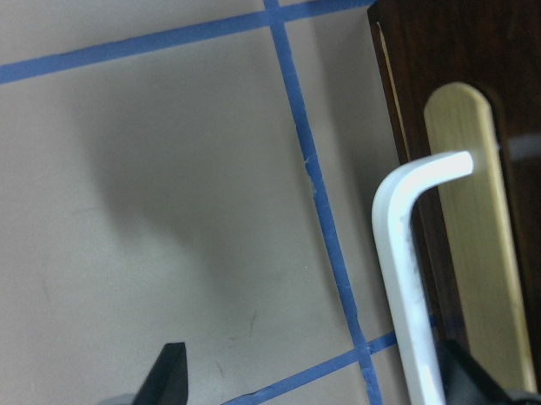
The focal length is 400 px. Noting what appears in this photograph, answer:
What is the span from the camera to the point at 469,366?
0.399ft

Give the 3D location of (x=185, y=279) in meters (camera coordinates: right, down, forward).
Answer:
(-0.055, 0.050, 0.261)

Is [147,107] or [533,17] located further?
[147,107]

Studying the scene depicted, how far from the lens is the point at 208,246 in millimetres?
263

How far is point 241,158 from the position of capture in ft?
0.862

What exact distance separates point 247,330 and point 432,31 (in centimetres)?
21.2

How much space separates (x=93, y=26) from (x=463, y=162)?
0.216 m

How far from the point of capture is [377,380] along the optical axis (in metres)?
0.299

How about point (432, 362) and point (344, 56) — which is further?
point (344, 56)

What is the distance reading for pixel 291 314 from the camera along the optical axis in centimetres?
28.0

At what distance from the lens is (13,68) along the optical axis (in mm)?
229

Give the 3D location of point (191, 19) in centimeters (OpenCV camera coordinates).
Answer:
(-4.8, -11.3, 24.9)

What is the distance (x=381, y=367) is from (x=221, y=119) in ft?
0.704

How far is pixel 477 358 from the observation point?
0.716 feet

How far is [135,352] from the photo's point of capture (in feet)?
0.847

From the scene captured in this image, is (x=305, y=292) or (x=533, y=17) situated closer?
(x=533, y=17)

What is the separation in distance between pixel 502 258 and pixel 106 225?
0.216 meters

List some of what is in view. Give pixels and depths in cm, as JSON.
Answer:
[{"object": "white handle", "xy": [405, 281], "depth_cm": 18.8}]
